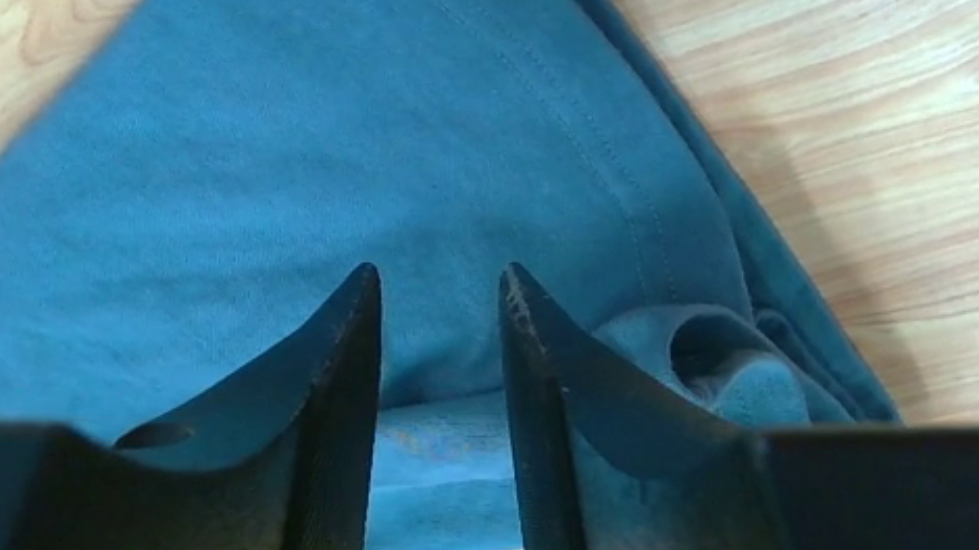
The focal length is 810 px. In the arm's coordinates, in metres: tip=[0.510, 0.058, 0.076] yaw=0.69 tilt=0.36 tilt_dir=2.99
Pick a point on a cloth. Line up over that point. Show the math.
Cloth: pixel (384, 76)
Spot straight below the gripper: (493, 139)
Error right in the picture ≈ -0.025 m
Error up in the picture ≈ 0.015 m
Picture right, in the arm's axes = (cos(yaw), sin(yaw)) = (cos(0.69), sin(0.69)) = (0.771, 0.637)
Picture up, in the arm's axes = (-sin(yaw), cos(yaw)) = (-0.637, 0.771)
Move = error right · picture right + error up · picture up = -0.025 · (0.771, 0.637) + 0.015 · (-0.637, 0.771) = (-0.029, -0.004) m
Target = tip + move = (0.510, 0.058) + (-0.029, -0.004) = (0.481, 0.054) m
Distance to move = √((-0.029)² + (-0.004)²) = 0.029 m
Lined up to begin with (within 0.02 m)? 0.029 ≥ 0.02, so no
